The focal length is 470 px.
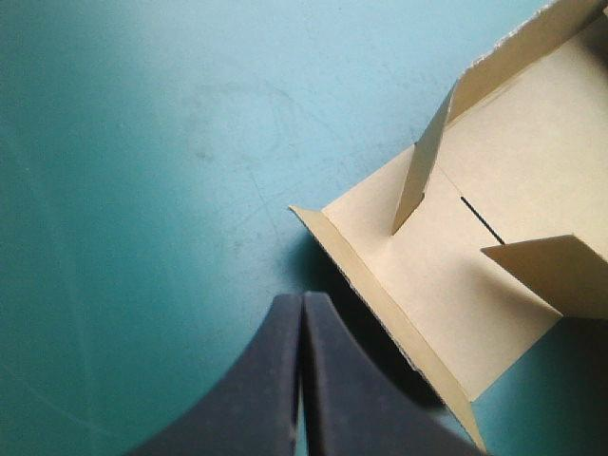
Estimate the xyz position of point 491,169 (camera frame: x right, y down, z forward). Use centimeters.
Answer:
(14.7, -2.7, 36.2)

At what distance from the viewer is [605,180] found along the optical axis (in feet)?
1.183

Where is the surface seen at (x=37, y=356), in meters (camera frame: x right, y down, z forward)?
(-0.174, 0.101, 0.316)

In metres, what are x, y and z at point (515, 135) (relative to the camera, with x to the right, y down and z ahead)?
(0.167, -0.054, 0.368)

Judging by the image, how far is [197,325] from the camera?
33.1cm

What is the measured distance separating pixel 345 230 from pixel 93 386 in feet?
0.663

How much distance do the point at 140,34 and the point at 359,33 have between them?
0.181 metres

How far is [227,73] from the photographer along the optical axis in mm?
381

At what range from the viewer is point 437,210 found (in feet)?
1.169

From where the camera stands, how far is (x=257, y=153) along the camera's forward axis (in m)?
0.368

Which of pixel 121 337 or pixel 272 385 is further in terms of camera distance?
pixel 121 337

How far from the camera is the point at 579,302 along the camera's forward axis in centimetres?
30.8

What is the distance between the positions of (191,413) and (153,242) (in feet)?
0.958

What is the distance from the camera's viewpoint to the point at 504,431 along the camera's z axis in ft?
1.083

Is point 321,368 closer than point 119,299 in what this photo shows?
Yes

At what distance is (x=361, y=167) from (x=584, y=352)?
0.700 feet

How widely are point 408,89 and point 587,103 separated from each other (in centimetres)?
13.8

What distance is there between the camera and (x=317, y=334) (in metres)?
0.094

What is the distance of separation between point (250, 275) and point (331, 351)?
263 millimetres

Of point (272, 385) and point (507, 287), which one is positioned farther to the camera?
point (507, 287)

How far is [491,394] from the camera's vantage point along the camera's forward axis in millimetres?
339
